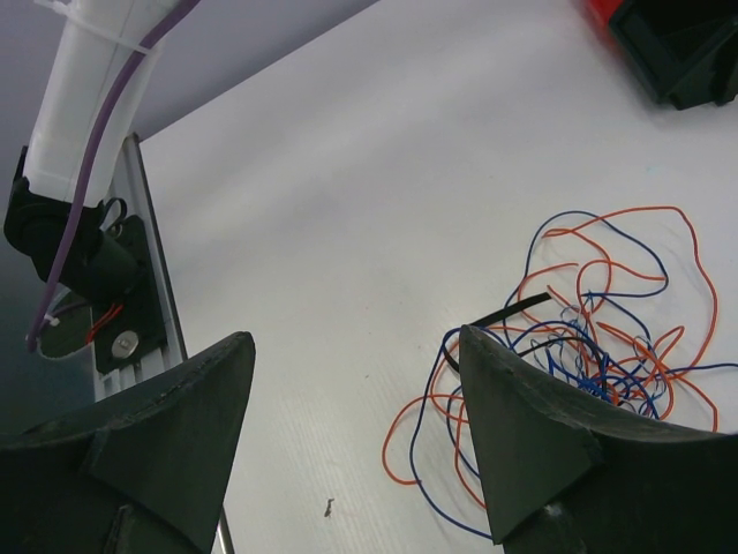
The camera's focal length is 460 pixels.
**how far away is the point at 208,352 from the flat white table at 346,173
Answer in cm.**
Approximately 37.5 cm.

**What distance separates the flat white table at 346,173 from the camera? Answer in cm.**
Approximately 47.1 cm.

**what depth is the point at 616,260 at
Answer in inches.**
Approximately 13.0 in.

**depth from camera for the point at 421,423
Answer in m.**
Approximately 0.312 m.

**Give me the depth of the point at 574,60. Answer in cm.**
Approximately 45.8 cm.

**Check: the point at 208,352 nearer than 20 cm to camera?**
Yes.

